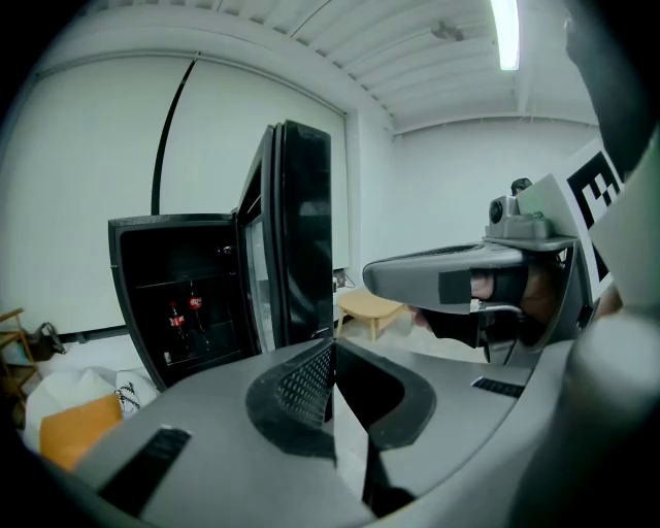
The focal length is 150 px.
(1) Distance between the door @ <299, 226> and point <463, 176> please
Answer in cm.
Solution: Approx. 280.4 cm
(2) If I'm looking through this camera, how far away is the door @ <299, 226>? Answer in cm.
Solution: Approx. 10.4 cm
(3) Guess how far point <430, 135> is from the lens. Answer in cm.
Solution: Approx. 183.3 cm
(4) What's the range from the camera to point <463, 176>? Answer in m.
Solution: Approx. 1.699 m
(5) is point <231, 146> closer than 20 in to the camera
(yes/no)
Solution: No
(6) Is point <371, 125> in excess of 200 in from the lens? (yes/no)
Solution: No
